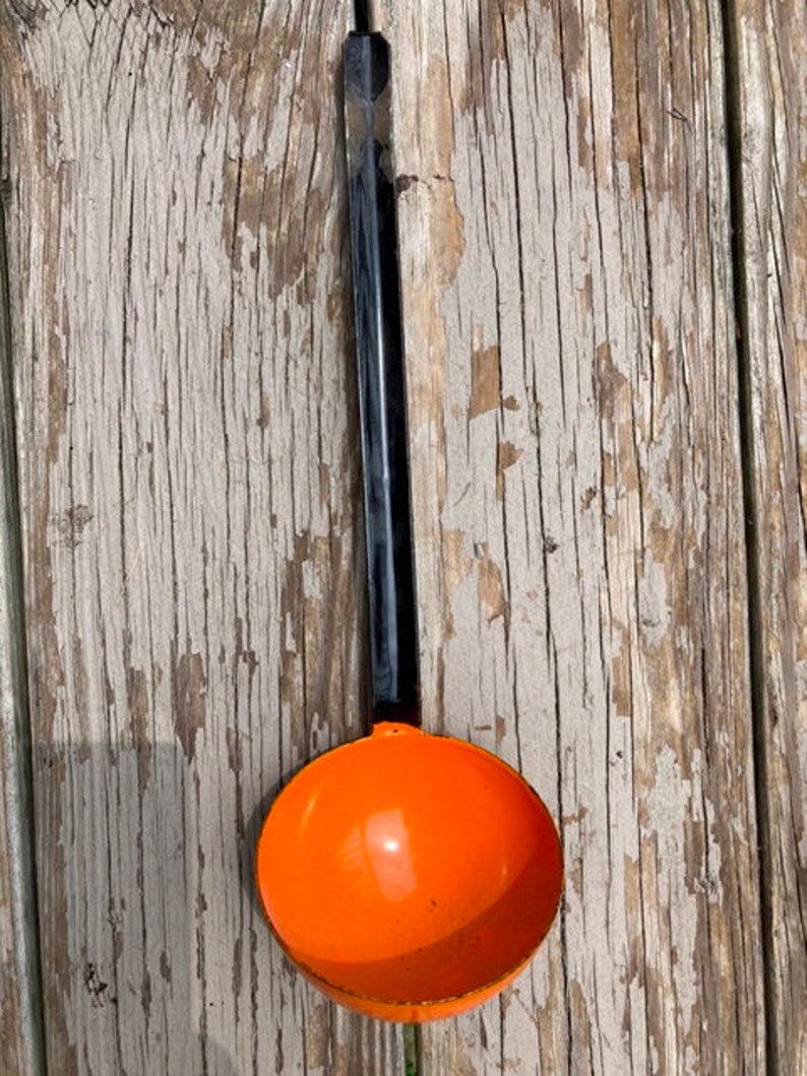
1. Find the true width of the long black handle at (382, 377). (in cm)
around 1.4 centimeters
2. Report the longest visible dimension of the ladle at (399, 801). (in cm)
around 32.2 centimeters
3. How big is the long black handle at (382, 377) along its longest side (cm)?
around 22.1 centimeters
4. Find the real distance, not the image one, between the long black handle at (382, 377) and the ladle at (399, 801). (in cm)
around 14.0 centimeters
